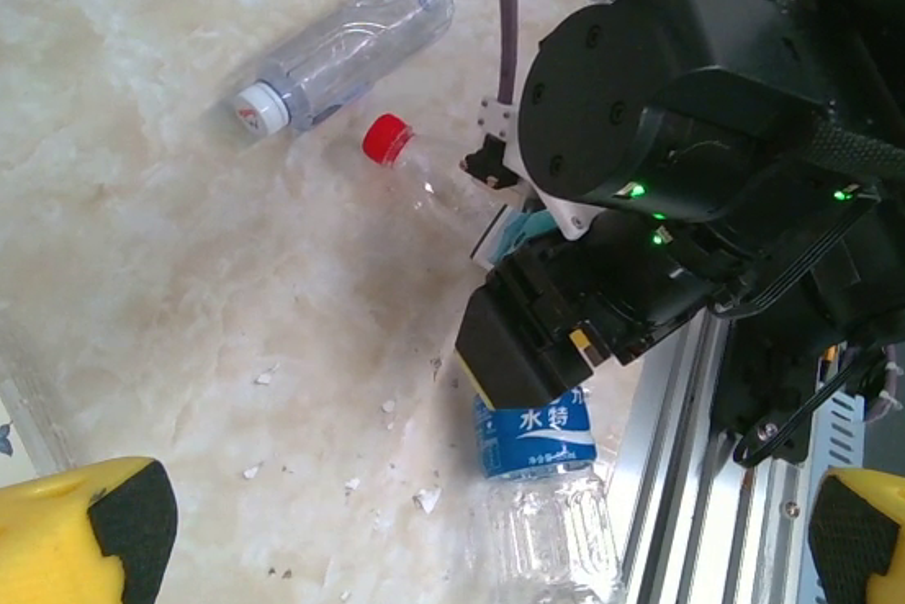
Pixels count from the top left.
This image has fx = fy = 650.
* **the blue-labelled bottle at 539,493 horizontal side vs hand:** Right
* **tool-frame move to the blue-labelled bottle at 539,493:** 2.6 cm right, then 18.9 cm down, then 18.3 cm forward
